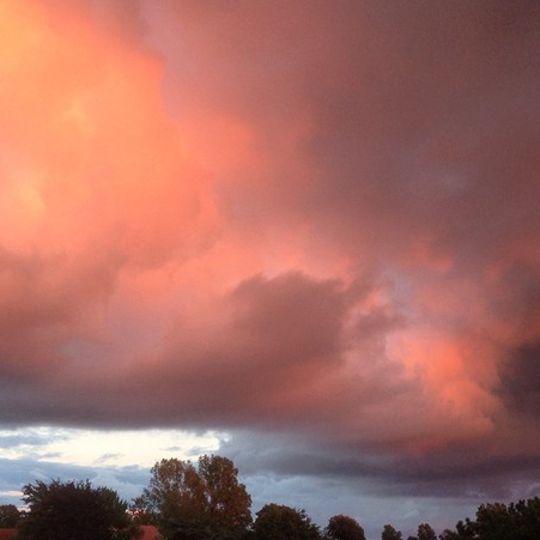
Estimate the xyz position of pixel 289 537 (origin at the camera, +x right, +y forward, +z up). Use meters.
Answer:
(1.76, 63.80, -24.55)

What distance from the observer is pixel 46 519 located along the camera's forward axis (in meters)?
65.3

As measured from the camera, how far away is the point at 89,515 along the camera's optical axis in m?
65.9

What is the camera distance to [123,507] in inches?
2741

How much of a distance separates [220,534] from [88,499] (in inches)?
522

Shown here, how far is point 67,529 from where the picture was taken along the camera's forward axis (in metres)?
65.0

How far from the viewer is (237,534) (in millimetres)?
66720

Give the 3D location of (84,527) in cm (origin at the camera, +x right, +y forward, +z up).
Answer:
(-1740, 6546, -2418)

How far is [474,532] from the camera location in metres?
32.6

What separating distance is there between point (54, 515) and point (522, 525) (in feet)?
158

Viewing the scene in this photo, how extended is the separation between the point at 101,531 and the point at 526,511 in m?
46.5

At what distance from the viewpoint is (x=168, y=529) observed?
67.1 meters

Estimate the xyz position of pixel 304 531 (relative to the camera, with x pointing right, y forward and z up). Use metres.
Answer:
(3.21, 64.16, -24.14)

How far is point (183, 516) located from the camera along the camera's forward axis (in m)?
69.4

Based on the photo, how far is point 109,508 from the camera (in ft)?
223
